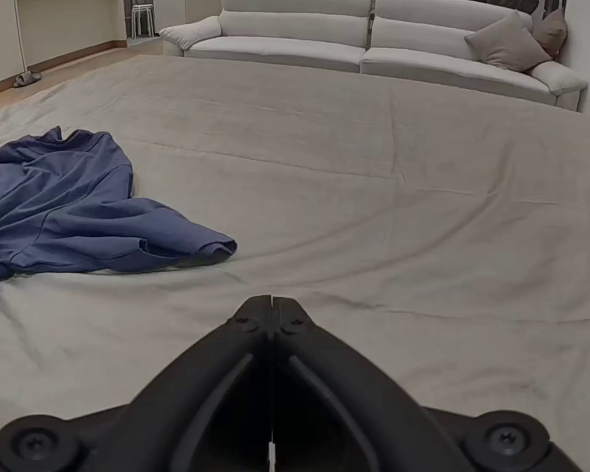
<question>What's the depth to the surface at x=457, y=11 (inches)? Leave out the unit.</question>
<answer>69.6</answer>
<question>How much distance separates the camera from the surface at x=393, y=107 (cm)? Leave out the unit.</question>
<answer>66.1</answer>
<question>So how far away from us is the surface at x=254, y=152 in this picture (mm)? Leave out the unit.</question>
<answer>473</answer>
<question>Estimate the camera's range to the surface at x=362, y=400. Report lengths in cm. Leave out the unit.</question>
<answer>7.6</answer>
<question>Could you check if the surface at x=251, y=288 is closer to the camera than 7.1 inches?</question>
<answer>Nope</answer>
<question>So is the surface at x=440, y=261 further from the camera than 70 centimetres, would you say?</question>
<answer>Nope</answer>
